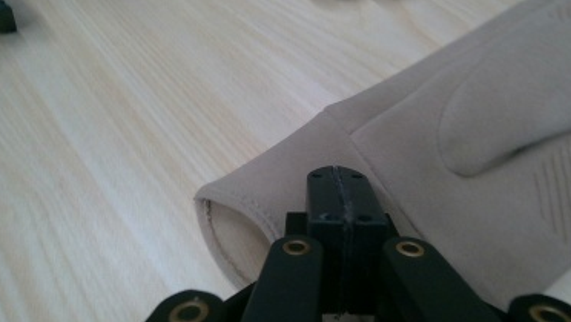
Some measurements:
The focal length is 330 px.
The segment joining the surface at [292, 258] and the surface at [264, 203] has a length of 33 mm.
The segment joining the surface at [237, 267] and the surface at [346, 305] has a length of 32 mm.
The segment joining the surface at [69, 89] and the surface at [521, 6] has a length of 198 mm.
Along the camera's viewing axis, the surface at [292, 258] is 66 mm out.
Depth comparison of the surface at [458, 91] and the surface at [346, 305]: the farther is the surface at [458, 91].
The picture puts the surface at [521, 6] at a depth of 132 mm.
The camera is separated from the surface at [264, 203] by 97 mm.
